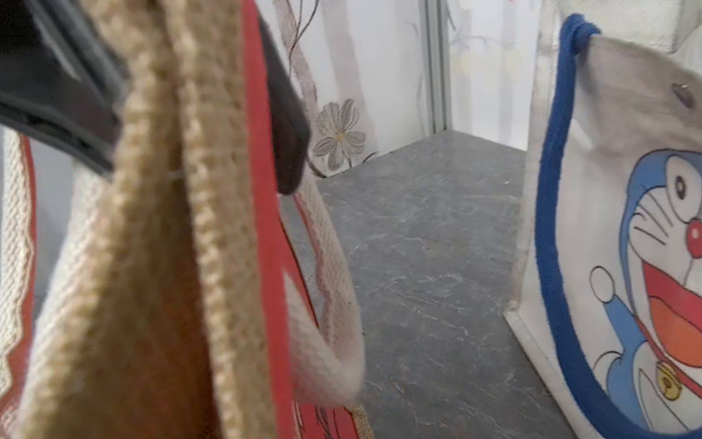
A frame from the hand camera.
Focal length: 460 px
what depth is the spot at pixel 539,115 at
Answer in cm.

32.4

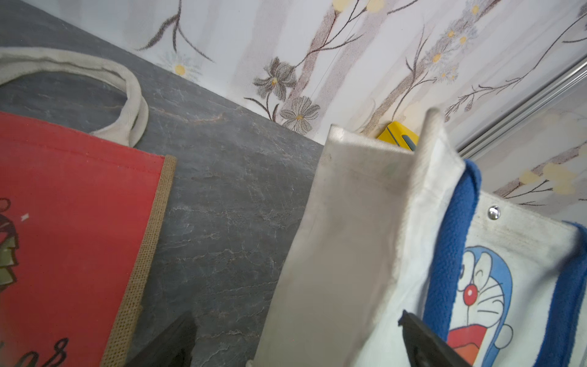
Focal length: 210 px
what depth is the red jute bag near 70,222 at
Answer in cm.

16.3

